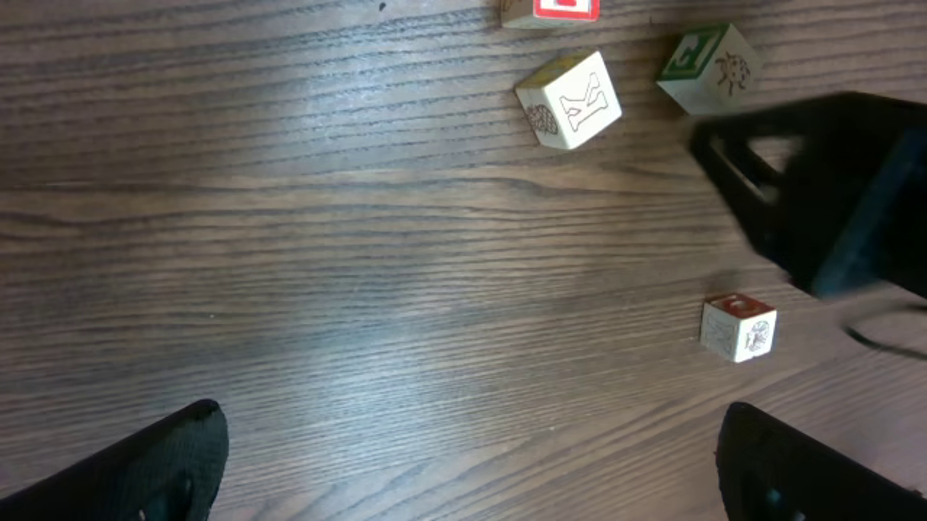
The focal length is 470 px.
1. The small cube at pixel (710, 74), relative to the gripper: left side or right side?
right
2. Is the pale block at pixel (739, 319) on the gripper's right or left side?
right
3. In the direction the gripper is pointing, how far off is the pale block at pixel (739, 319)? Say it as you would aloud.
seventeen centimetres
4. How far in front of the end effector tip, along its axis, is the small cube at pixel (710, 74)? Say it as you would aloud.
sixteen centimetres
